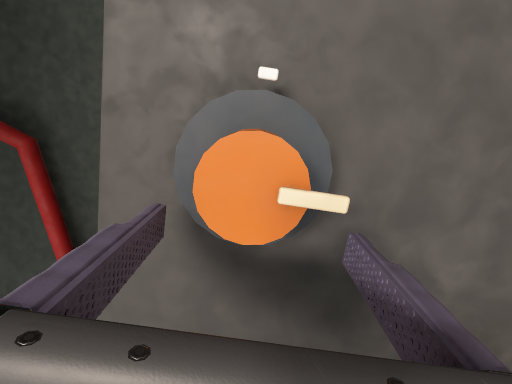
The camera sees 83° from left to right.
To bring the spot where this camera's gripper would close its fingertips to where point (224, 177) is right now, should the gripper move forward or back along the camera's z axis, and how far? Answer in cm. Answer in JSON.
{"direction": "back", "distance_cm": 4.6}

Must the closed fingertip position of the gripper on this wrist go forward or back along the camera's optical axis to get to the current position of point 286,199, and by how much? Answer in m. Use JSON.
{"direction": "back", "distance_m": 0.046}

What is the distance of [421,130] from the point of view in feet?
0.79

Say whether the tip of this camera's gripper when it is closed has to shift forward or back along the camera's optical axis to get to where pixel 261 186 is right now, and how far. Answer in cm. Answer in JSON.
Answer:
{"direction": "back", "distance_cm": 4.5}

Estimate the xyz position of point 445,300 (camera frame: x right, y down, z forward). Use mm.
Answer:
(180, 103, 276)

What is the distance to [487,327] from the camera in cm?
28.3

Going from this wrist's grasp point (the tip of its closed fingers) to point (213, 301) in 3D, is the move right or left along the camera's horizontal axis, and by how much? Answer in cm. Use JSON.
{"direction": "left", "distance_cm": 4.1}

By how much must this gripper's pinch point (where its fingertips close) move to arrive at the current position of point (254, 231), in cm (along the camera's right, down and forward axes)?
(-0.1, -0.7, -3.8)

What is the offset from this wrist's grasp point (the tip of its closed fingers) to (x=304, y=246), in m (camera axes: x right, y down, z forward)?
(0.044, 0.019, 0.058)

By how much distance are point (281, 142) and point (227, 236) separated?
0.06m

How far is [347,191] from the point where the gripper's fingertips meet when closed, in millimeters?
96

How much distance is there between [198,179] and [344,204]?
82mm

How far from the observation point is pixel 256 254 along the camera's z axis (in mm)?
266

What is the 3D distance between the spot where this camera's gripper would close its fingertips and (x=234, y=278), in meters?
0.09

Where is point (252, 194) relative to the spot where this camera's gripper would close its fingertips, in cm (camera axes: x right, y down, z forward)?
(-0.2, -2.9, -4.3)

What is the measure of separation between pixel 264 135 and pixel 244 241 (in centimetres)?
6.2

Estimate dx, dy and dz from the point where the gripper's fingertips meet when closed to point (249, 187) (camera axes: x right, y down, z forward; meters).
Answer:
(-0.004, -0.032, -0.044)

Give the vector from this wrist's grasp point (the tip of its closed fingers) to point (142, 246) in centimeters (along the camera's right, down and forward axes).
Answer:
(-6.4, 0.1, -4.3)

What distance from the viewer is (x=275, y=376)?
64mm

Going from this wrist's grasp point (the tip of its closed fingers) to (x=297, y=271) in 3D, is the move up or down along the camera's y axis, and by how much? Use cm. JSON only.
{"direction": "down", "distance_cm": 4.4}
